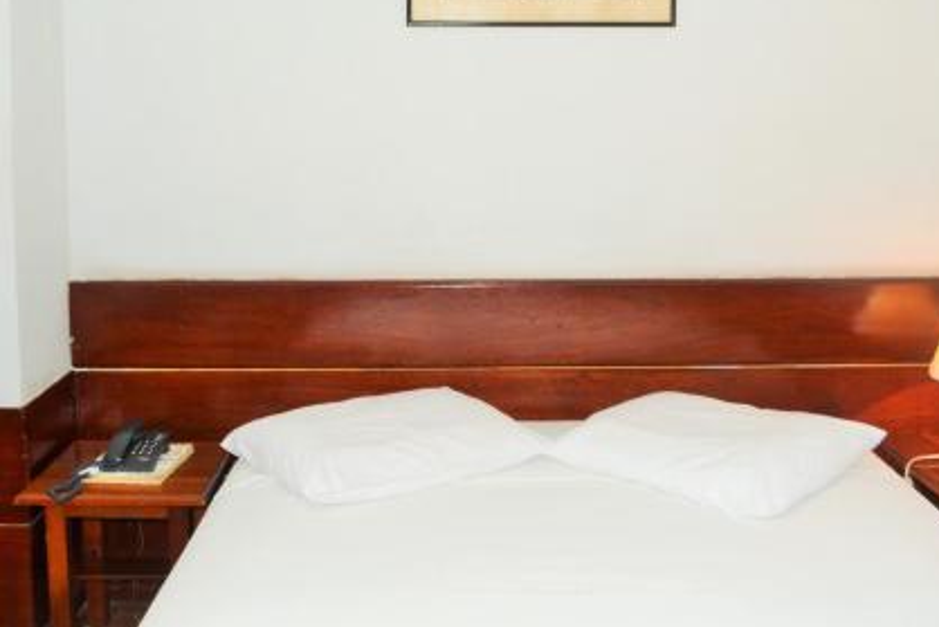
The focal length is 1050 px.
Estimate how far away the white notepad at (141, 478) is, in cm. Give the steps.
Edges: (86, 484), (193, 444)
Real size across the view ≈ 26.3 cm
Size in pixels = √((193 − 86)² + (484 − 444)²) = 114 px
Depth = focal length × real size ÷ size in pixels = 1050 × 26.3 ÷ 114 = 242.2 cm
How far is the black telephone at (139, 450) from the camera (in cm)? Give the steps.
Edges: (106, 447), (169, 447)
Real size across the view ≈ 14.6 cm
Size in pixels = 169 − 106 = 63 px
Depth = focal length × real size ÷ size in pixels = 1050 × 14.6 ÷ 63 = 243.3 cm
